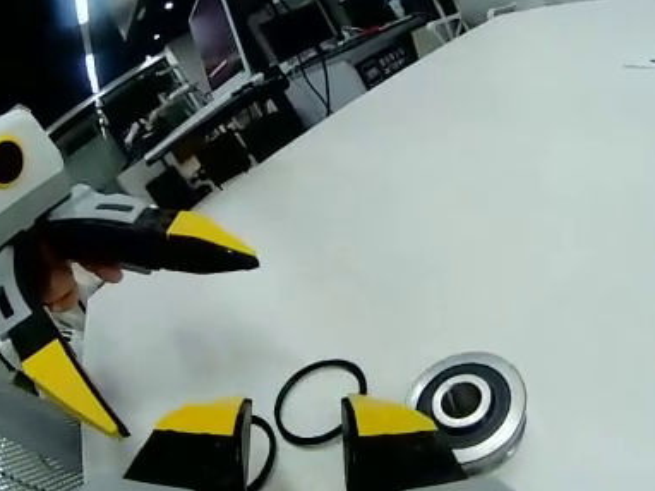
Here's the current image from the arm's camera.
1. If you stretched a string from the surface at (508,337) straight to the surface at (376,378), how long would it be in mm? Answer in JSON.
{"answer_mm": 58}
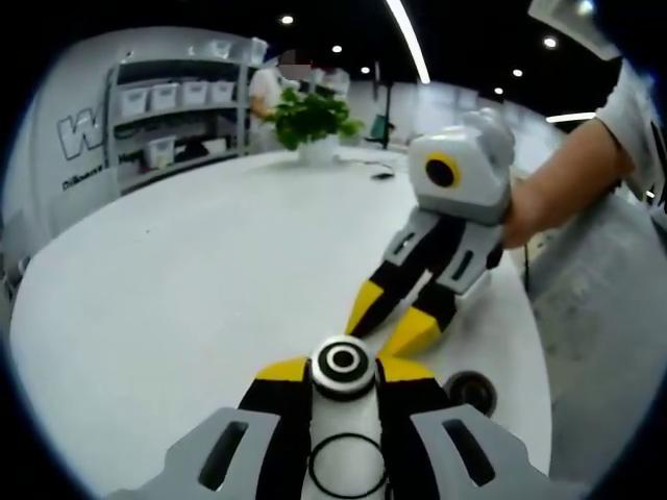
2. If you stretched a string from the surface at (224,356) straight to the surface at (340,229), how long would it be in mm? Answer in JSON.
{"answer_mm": 234}
